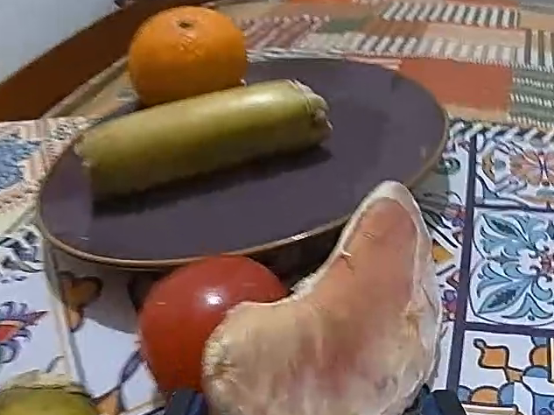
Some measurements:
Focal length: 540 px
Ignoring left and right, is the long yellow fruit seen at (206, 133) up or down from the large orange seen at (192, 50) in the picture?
down
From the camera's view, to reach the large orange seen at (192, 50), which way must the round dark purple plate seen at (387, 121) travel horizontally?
left
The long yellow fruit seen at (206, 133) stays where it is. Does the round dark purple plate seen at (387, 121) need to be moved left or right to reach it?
left
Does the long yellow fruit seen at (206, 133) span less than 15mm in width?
no
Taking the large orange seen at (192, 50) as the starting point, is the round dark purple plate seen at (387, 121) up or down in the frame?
down
